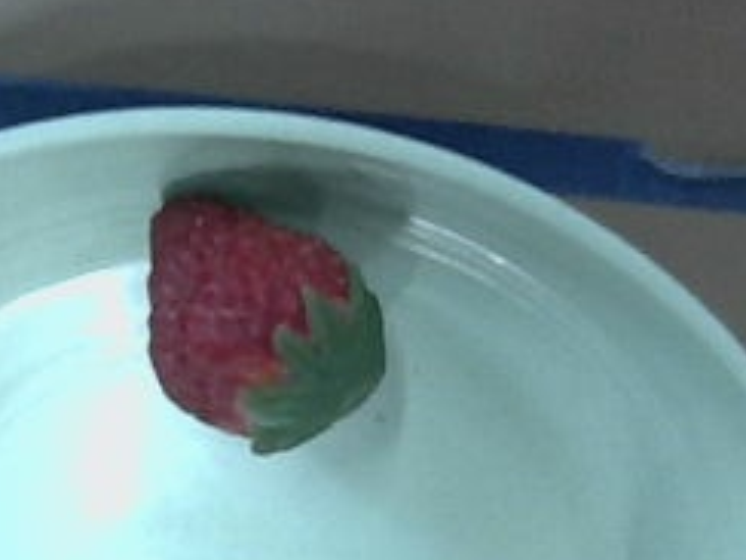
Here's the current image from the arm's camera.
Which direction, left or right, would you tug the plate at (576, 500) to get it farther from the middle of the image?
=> Right.
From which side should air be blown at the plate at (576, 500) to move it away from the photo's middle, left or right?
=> Left.
